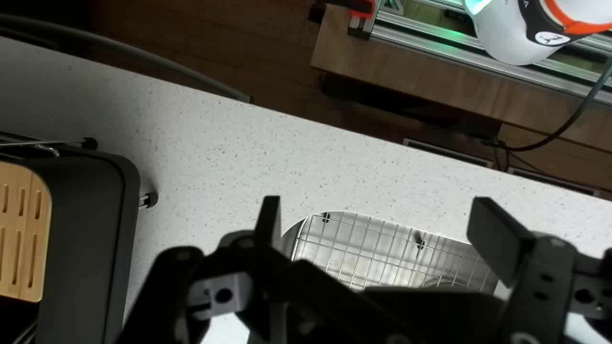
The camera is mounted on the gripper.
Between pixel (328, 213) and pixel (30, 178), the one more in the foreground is pixel (30, 178).
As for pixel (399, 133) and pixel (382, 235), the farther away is pixel (399, 133).
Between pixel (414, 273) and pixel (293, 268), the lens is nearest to pixel (293, 268).
